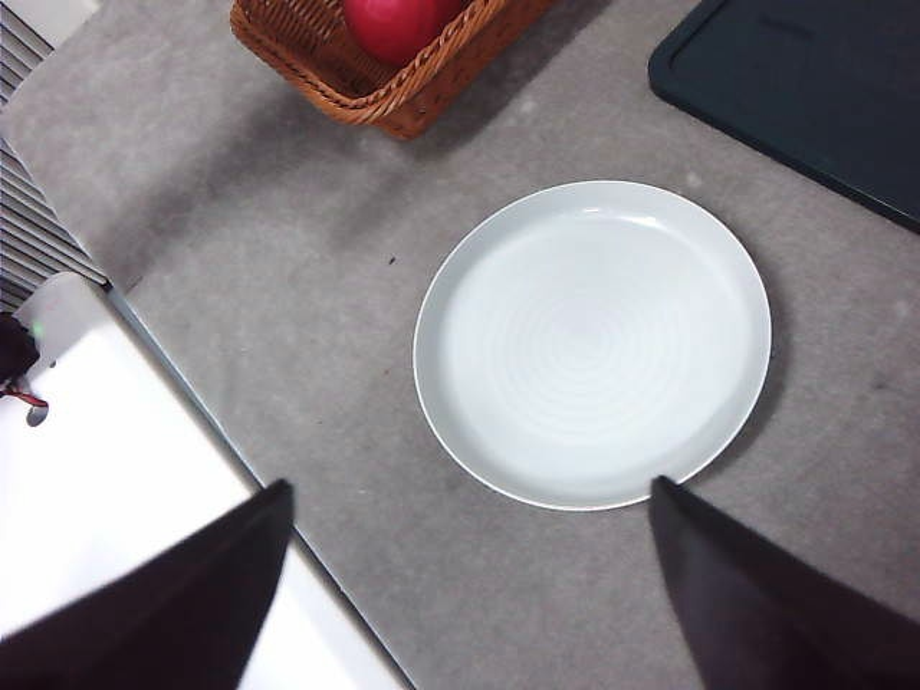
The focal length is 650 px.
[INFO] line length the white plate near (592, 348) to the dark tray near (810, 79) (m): 0.196
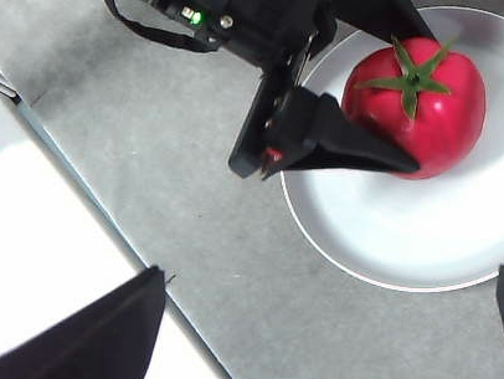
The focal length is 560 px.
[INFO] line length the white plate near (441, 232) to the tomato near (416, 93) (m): 0.093
